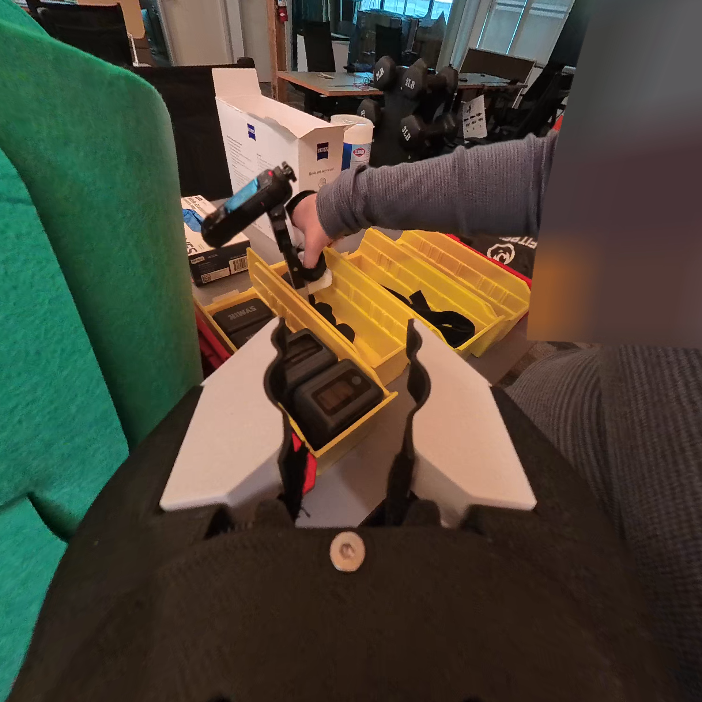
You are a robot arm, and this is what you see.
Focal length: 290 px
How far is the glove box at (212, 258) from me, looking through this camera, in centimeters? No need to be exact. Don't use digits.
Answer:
fifty centimetres
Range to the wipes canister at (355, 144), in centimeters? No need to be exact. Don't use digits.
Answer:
fifty-six centimetres
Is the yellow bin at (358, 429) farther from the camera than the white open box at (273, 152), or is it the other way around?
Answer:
the white open box
